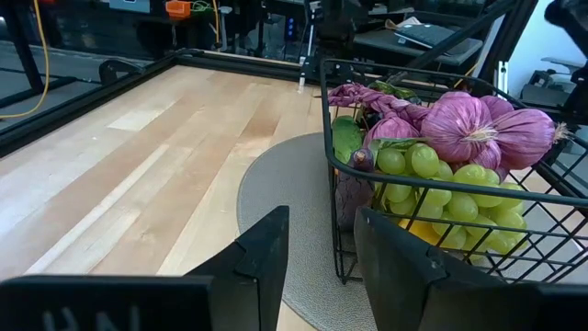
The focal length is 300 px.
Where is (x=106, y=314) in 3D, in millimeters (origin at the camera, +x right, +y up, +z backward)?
(-23, -18, -35)

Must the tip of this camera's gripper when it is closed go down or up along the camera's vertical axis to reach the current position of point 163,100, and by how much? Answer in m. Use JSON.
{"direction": "up", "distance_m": 0.146}

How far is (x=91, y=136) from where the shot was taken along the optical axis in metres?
0.421

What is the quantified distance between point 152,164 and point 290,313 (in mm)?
264

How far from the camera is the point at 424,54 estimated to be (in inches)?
30.31

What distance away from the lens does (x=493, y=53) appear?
0.671 metres

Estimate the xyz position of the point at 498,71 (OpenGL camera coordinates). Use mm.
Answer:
(451, 216, -658)

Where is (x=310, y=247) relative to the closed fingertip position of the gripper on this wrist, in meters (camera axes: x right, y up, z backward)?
(0.004, -0.059, -0.182)

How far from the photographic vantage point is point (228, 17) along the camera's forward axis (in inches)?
81.97

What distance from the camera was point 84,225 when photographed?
28.9 cm

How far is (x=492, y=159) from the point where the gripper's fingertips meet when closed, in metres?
0.198

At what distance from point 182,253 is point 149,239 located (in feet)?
0.126

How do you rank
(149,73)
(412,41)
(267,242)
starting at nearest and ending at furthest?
(267,242), (149,73), (412,41)

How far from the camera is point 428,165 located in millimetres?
230

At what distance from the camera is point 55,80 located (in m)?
2.387

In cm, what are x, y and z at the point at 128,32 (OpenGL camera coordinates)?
(-142.0, 114.0, -248.2)

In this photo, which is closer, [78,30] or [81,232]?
[81,232]

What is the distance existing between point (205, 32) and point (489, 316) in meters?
2.323

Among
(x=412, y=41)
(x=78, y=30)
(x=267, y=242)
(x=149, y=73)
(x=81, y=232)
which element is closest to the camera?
(x=267, y=242)

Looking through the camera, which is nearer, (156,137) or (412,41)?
(156,137)

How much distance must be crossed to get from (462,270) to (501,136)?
0.758 feet

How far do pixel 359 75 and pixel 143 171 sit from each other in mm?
499

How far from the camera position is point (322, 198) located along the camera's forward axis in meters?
0.356

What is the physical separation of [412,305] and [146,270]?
25.1cm

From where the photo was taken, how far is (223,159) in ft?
1.332

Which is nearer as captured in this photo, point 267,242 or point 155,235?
point 267,242

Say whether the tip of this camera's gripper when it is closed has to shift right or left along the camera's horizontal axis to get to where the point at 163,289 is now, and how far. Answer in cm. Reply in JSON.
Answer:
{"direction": "left", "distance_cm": 2.6}
